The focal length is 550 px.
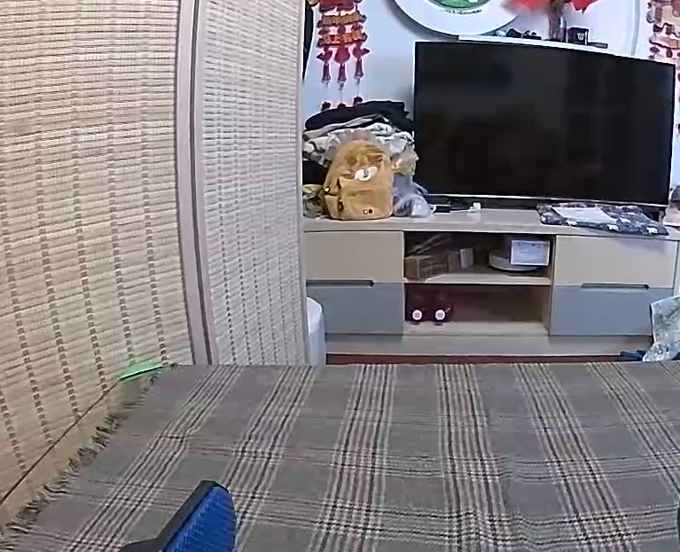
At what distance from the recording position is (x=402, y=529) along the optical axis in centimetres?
45.9

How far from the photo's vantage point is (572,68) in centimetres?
193.9

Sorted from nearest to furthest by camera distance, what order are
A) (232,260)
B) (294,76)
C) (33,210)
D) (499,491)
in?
(499,491)
(33,210)
(232,260)
(294,76)

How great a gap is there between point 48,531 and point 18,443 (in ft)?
1.18

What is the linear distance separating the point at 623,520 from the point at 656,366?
42.6 centimetres

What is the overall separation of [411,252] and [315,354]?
516 millimetres

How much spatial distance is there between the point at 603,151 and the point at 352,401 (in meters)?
1.76

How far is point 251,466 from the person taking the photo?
1.902 feet

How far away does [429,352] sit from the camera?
188.0 cm

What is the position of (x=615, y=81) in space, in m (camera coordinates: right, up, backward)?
(1.070, 0.823, -1.919)

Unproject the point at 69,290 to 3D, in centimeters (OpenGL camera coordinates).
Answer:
(-43.6, -1.2, -79.8)

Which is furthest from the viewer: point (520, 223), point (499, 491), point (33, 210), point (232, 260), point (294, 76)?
point (520, 223)

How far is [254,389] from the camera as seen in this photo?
774 millimetres

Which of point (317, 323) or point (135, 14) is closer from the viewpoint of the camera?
point (135, 14)

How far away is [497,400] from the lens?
0.70 m

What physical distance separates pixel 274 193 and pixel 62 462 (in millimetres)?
788

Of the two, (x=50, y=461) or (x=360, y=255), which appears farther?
(x=360, y=255)

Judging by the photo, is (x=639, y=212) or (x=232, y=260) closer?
(x=232, y=260)

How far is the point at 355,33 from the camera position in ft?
7.07

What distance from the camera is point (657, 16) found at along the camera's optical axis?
190.7 centimetres

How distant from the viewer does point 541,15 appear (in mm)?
2009

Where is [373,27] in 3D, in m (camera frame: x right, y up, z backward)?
(0.098, 1.045, -2.140)

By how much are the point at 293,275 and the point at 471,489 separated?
917mm
